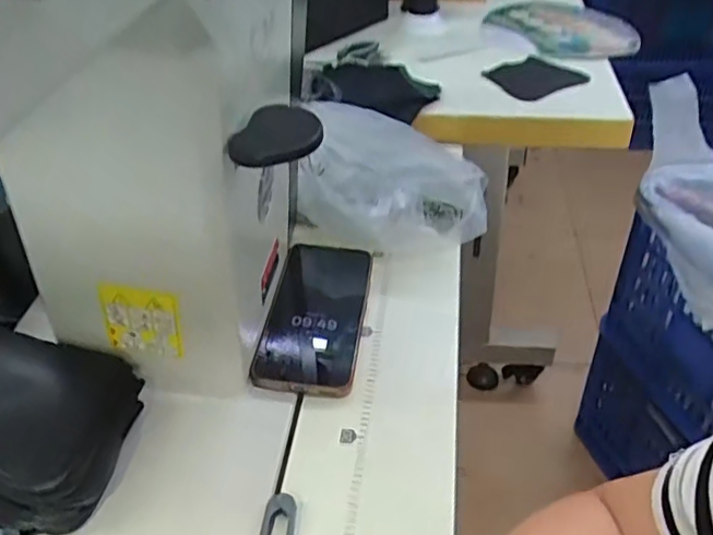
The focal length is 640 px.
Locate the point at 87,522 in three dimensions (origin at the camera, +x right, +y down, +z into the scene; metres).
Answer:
(-0.162, 0.153, 0.389)

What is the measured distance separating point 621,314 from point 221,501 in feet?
2.684

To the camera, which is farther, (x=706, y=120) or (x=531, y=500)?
(x=706, y=120)

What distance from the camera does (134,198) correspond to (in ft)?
1.173

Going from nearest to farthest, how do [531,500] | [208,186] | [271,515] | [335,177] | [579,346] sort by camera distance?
[208,186]
[271,515]
[335,177]
[531,500]
[579,346]

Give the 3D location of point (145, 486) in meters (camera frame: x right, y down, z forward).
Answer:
(-0.134, 0.139, 0.410)

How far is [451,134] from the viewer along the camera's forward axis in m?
0.770

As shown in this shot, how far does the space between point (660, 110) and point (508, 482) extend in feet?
2.418

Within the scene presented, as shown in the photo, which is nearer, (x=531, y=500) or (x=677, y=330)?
(x=677, y=330)

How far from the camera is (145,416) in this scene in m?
0.443

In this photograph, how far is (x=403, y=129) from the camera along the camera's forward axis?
59.2 cm

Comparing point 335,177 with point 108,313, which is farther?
point 335,177

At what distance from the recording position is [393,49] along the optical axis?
1.022 metres

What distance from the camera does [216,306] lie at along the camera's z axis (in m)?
0.425

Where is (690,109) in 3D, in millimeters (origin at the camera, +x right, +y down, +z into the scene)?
(517, -244, 972)

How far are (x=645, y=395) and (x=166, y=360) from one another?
89.1cm

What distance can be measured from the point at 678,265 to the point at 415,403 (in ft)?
2.109

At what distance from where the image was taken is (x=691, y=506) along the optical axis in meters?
0.268

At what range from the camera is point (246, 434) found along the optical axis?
1.469ft

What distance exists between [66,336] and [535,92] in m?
0.790

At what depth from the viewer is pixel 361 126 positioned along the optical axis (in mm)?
584

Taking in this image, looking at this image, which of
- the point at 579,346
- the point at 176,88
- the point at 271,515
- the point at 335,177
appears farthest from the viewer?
the point at 579,346

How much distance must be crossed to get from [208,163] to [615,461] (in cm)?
113.2
